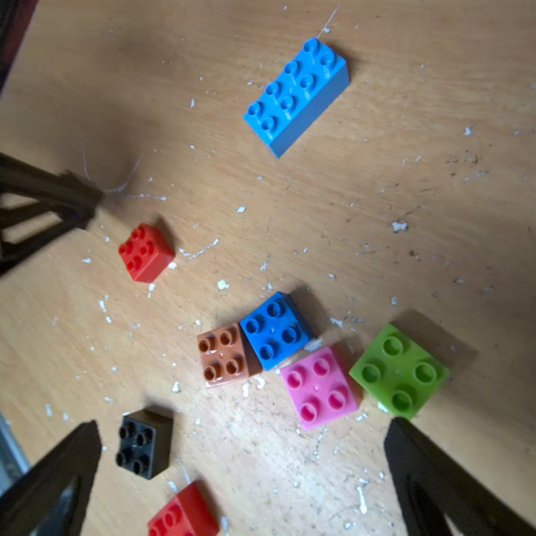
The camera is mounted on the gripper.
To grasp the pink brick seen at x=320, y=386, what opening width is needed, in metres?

0.03

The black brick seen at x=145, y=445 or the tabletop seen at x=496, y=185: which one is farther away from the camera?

black brick

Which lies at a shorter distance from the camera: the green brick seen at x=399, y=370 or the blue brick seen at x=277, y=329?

green brick

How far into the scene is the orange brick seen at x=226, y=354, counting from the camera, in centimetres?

19

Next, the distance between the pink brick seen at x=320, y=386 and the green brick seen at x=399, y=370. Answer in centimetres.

4

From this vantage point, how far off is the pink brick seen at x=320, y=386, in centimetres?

16

